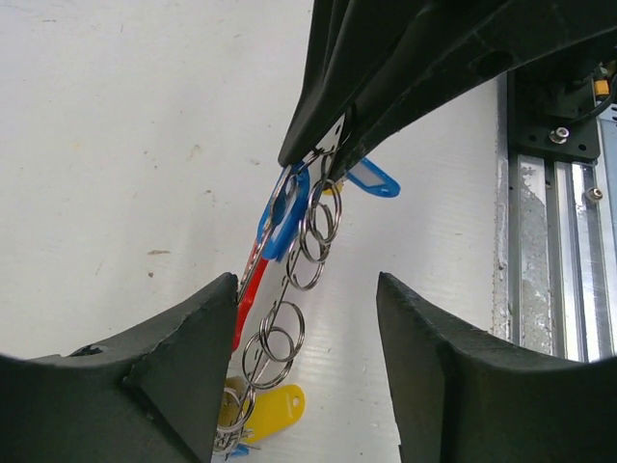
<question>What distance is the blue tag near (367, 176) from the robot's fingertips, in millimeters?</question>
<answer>61</answer>
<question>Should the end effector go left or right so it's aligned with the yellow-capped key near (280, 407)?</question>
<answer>left</answer>
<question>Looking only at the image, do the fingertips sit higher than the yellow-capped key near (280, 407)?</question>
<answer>yes</answer>
